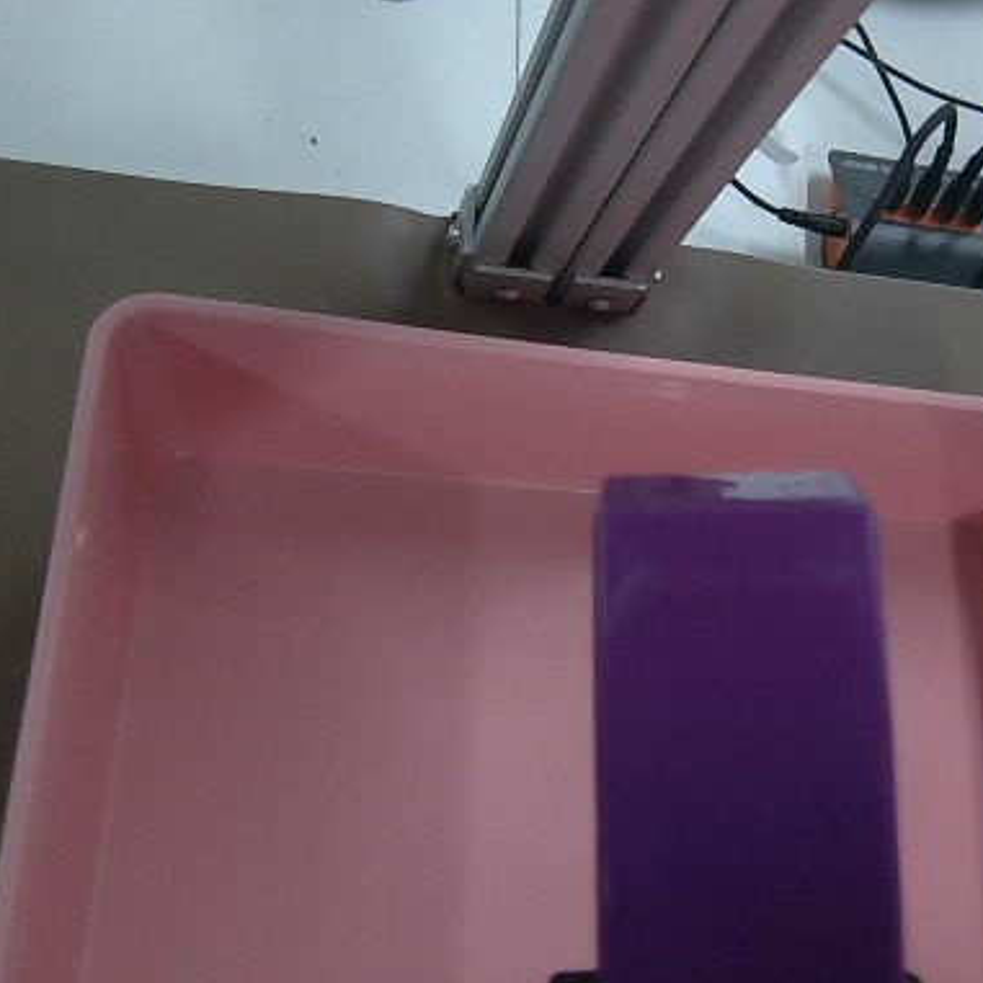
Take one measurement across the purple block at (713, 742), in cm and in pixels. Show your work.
True size: about 3.0 cm
Edges: (596, 744), (890, 740)
Apparent size = sqrt((890 - 596)^2 + (744 - 740)^2) = 294 px
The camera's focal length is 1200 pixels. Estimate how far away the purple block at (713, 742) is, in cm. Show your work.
Depth = focal length * true size / apparent size = 1200 * 3.0 / 294 = 12.2 cm
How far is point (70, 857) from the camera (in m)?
0.280
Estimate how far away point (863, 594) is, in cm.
12.2
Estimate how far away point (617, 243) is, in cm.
38.1
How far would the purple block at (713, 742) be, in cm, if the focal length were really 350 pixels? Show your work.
Depth = focal length * true size / apparent size = 350 * 3.0 / 294 = 3.6 cm
